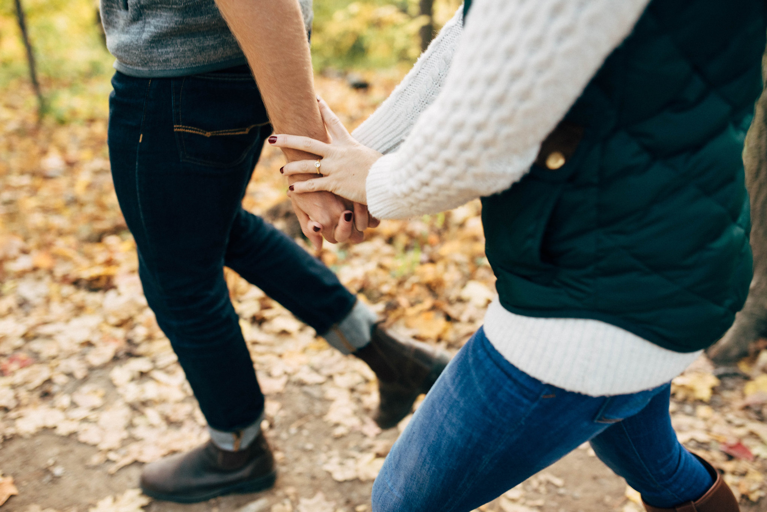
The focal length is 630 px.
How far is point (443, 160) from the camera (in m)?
0.622
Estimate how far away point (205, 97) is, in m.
0.917
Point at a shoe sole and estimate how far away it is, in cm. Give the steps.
Location: (221, 491)
Endpoints: (146, 494), (276, 479)
Size in the image = √((276 − 146)² + (494 − 479)²) = 131 px
Physical size ≈ 27.5 cm
Distance from the camera = focal length × physical size ÷ size in the image = 630 × 27.5 ÷ 131 = 132.3 cm
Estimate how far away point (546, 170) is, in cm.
63.5
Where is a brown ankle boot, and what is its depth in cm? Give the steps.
Location: (209, 473)
Endpoints: (140, 484), (274, 463)
Size in the image = √((274 − 140)² + (484 − 463)²) = 136 px
Physical size ≈ 28.0 cm
Distance from the camera = focal length × physical size ÷ size in the image = 630 × 28.0 ÷ 136 = 129.7 cm
